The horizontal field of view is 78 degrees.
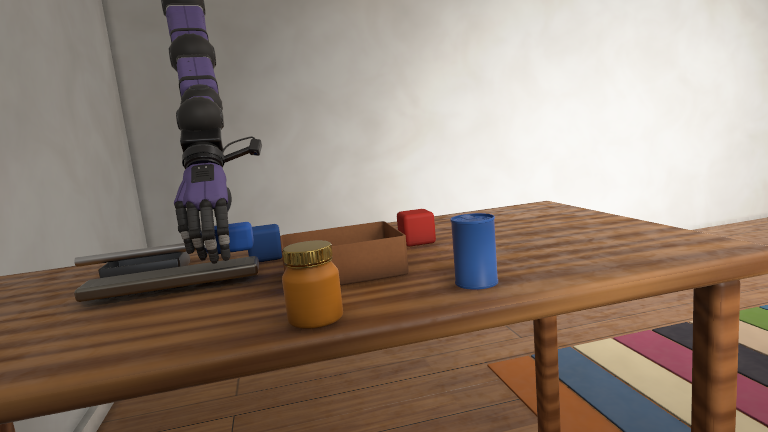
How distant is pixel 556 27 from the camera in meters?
3.09

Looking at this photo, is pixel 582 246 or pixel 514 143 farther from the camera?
pixel 514 143

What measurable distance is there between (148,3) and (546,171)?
2.59 m

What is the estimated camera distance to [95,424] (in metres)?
1.68

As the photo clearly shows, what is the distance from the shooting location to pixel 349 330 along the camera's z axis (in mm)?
534

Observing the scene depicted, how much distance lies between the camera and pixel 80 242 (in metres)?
1.83

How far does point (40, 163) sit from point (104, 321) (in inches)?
50.46

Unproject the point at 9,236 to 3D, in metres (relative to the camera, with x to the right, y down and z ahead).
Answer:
(-1.068, 0.058, 1.360)

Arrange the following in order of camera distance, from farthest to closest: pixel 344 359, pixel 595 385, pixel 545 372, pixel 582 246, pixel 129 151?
pixel 129 151
pixel 344 359
pixel 595 385
pixel 545 372
pixel 582 246

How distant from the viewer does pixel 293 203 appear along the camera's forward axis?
2871 millimetres

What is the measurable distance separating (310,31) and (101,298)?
93.20 inches

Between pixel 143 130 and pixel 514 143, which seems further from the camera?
pixel 514 143

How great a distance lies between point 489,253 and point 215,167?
0.45 metres

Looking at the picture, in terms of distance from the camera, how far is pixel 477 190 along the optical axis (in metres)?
3.13

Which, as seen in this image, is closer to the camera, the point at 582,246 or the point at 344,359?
the point at 582,246

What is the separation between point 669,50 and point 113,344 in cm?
381.7

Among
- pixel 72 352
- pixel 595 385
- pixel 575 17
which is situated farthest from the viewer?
pixel 575 17

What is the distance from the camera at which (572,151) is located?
10.673ft

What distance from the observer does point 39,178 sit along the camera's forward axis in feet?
5.18

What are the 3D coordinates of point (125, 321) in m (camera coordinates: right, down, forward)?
(-0.339, 0.138, 0.625)

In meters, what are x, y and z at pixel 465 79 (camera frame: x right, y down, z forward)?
(0.513, -0.860, 3.005)

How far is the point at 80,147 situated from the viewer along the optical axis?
6.411 feet

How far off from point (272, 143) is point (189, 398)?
1.48 m
